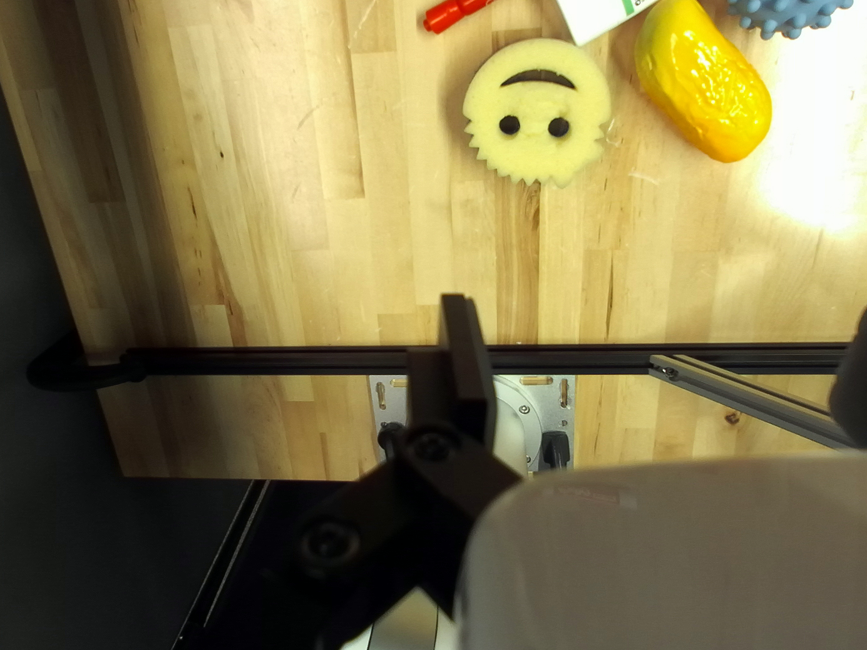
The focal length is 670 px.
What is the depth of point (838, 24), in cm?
45.2
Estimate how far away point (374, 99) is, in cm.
51.5
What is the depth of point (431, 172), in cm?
53.4
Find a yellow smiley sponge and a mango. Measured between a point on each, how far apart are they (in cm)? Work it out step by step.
Yellow smiley sponge: at (541, 102), depth ~ 46.7 cm
Mango: at (708, 84), depth ~ 43.6 cm
Offset in the image plane ~ 10.3 cm
Depth offset = 46.7 - 43.6 = 3.1 cm
Straight-line distance = sqrt(offset in the image plane**2 + depth offset**2) = sqrt(10.3**2 + 3.1**2) = 10.8 cm
